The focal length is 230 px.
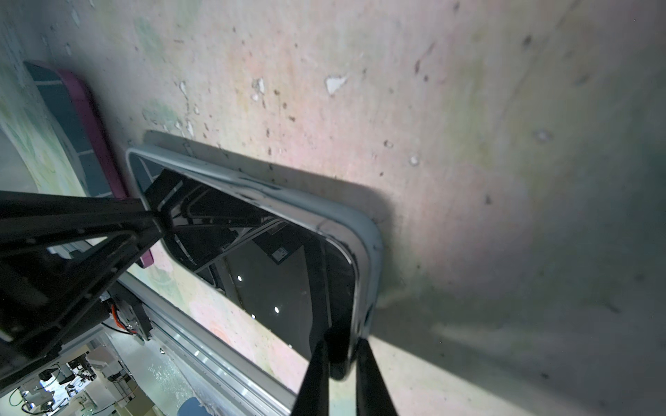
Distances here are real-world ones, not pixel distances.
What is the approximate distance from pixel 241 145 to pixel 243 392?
0.226m

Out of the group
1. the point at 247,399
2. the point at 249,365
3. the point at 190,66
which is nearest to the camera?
the point at 190,66

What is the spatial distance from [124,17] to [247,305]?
0.139 m

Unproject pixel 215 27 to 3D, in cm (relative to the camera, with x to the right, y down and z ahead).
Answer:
(-4.3, -6.3, 8.3)

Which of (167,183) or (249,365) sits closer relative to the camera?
(167,183)

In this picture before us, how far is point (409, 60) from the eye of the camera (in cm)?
5.8

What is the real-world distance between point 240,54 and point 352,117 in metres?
0.047

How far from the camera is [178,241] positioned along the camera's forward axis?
13.6cm

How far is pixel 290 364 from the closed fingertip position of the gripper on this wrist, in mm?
77

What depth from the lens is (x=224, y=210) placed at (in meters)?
0.106

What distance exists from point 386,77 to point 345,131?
0.018 metres

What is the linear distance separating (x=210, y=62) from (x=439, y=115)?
87 millimetres

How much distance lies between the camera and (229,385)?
236 mm

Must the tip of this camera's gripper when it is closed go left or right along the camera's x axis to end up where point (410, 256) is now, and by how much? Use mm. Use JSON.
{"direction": "right", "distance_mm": 25}

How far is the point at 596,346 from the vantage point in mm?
61

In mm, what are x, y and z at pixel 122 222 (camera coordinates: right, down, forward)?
(-104, 2, 112)

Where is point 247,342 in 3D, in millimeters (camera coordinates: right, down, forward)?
(-68, 88, 175)

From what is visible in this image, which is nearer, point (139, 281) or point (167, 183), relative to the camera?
point (167, 183)

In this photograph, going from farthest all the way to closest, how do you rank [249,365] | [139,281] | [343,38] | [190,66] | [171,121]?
[139,281] > [249,365] > [171,121] > [190,66] > [343,38]

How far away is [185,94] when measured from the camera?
0.104 meters

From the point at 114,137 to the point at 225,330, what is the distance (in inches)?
5.89

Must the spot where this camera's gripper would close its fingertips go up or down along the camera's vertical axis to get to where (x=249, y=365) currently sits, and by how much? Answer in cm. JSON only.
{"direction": "down", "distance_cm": 6.5}

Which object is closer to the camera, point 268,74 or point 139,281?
point 268,74

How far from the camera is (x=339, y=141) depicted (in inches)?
2.98

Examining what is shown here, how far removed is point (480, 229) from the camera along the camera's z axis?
65 millimetres

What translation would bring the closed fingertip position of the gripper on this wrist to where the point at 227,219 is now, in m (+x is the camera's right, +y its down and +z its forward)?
(-0.050, -0.050, 0.013)

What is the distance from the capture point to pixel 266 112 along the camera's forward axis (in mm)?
86
